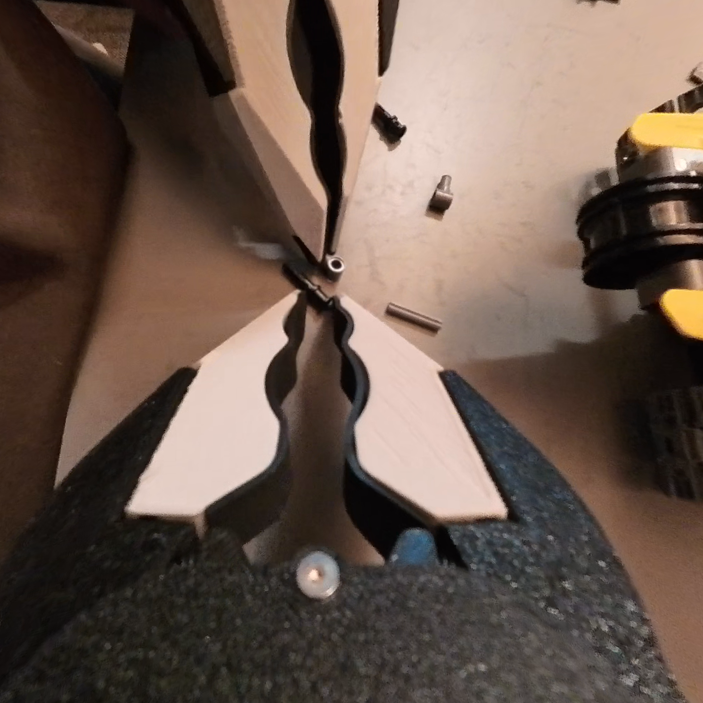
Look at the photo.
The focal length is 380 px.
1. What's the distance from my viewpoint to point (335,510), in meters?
Around 0.142 m
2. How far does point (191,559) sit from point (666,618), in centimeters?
Around 18.3 cm
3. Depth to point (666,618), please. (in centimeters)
Around 15.6 cm
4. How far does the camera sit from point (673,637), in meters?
Around 0.155 m
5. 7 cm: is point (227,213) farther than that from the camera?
Yes
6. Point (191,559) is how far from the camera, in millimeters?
Around 60 mm
